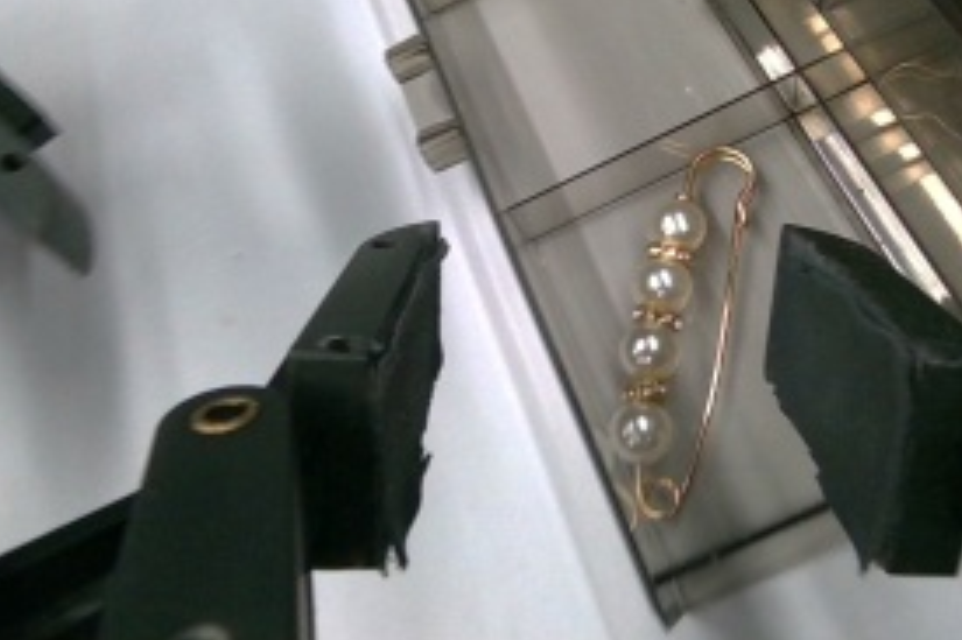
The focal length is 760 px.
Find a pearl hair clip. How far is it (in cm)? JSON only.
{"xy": [641, 428], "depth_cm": 14.9}
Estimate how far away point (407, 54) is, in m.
0.177
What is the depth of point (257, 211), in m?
0.191
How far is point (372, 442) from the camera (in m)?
0.072
